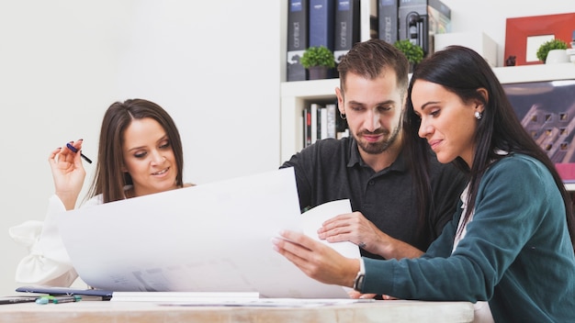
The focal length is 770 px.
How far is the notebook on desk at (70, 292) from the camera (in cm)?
142.2
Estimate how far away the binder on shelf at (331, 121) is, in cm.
309.6
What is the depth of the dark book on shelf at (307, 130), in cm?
311.5
